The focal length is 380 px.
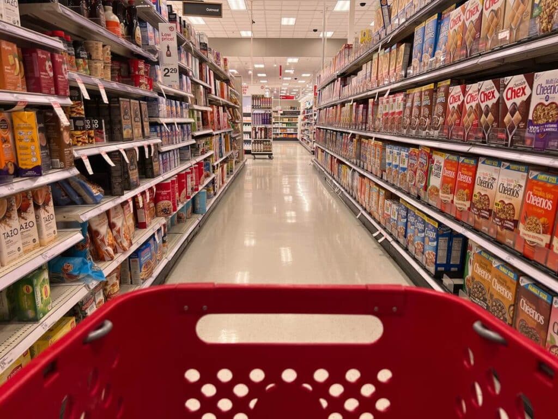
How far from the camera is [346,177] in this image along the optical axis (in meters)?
6.04

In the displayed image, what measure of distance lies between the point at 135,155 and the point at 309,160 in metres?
11.1

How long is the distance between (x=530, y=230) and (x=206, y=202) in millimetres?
4014

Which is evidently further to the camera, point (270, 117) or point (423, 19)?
point (270, 117)

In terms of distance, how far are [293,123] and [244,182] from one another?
1809 cm

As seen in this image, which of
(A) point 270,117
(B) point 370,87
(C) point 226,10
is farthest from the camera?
(A) point 270,117

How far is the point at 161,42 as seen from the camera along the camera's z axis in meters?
3.27

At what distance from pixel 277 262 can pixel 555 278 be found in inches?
94.5

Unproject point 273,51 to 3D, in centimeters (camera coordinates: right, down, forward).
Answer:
(-22, -619, 1480)

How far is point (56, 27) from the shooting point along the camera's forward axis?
7.14 feet

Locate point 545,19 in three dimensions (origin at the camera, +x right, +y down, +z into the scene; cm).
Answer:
(110, -79, 157)

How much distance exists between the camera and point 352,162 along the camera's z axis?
18.0 feet

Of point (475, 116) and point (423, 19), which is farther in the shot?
point (423, 19)

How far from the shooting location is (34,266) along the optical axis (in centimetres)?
149

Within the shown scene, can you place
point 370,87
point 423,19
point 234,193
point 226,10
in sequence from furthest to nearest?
1. point 226,10
2. point 234,193
3. point 370,87
4. point 423,19

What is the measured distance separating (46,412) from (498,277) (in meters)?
1.97

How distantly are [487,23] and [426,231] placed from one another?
1.37 meters

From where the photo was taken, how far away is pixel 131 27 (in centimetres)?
277

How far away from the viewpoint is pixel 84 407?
30.5 inches

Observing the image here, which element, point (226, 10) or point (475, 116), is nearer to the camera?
point (475, 116)

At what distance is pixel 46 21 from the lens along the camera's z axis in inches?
80.0

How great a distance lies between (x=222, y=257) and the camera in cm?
372

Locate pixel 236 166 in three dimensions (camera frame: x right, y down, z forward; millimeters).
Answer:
(-1095, -1109, 9781)
